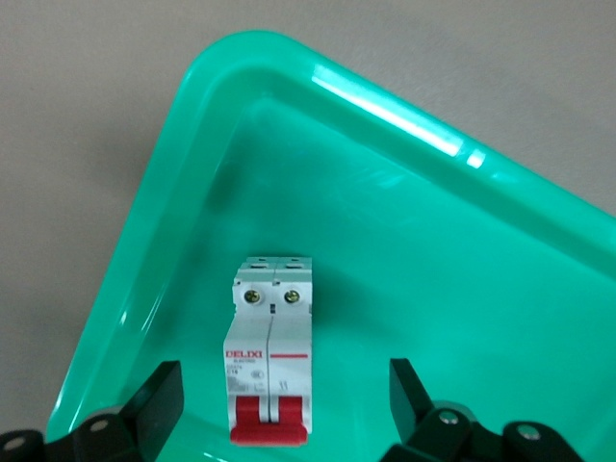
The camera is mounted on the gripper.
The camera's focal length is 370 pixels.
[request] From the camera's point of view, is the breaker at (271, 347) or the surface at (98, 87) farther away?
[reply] the surface at (98, 87)
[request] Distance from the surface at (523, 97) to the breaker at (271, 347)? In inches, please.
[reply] 6.8 inches
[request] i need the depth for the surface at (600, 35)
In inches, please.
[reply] 7.0 inches
